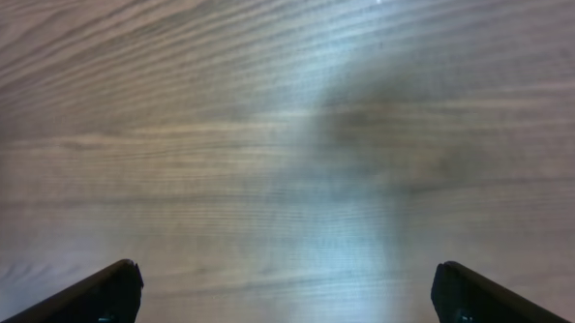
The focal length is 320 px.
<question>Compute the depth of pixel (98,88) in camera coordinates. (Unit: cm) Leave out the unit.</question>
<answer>31.0</answer>
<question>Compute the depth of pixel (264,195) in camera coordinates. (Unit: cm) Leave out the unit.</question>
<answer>30.5</answer>
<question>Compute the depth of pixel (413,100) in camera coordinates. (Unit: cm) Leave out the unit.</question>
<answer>25.0</answer>
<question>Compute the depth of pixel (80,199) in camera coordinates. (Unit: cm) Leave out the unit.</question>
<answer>35.8</answer>
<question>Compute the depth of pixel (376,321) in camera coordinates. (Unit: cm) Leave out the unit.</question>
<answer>32.1</answer>
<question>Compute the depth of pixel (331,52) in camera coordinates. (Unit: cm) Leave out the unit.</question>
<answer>25.3</answer>
